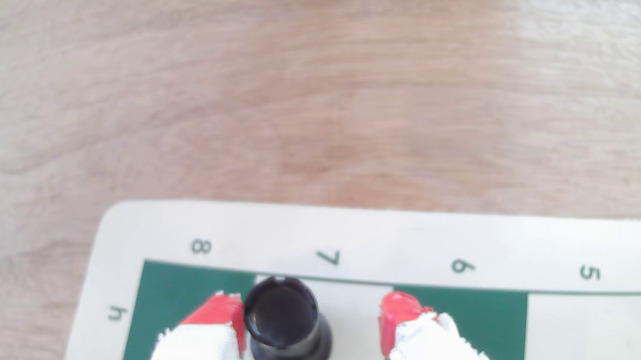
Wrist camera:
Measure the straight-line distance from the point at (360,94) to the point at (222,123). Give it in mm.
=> 46 mm
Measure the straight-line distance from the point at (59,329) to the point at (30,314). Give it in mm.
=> 16 mm
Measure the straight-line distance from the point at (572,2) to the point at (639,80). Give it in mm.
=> 43 mm
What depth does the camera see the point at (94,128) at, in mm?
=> 184 mm
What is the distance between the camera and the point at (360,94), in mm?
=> 170 mm
